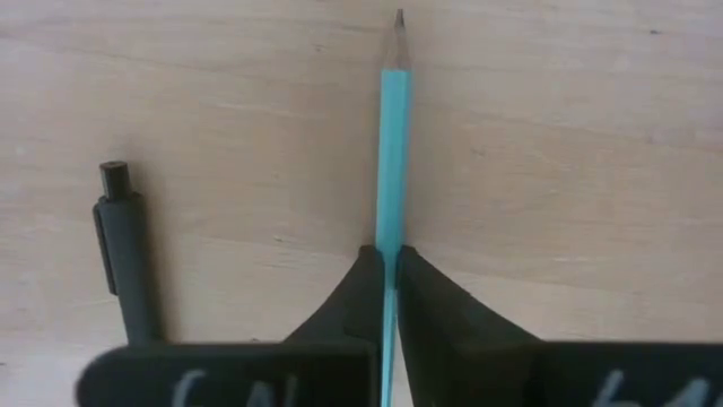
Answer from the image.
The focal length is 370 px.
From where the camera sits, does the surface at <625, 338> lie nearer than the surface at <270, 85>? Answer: no
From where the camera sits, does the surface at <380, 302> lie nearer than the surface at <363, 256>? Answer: yes
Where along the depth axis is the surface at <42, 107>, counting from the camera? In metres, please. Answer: 0.091
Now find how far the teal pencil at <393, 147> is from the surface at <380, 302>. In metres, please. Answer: 0.040
